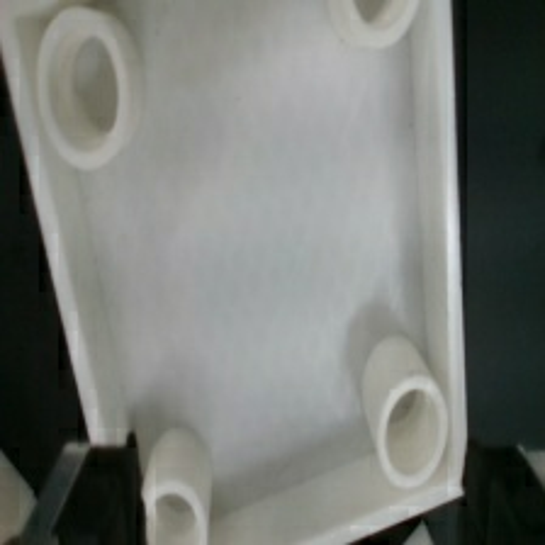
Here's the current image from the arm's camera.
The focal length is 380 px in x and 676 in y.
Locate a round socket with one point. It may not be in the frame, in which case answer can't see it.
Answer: (x=409, y=419)
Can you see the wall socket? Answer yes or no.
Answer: No
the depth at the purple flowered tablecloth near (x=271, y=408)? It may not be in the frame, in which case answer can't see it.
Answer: can't see it
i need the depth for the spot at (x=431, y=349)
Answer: Around 194mm
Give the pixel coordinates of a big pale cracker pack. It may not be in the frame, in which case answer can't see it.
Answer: can't see it
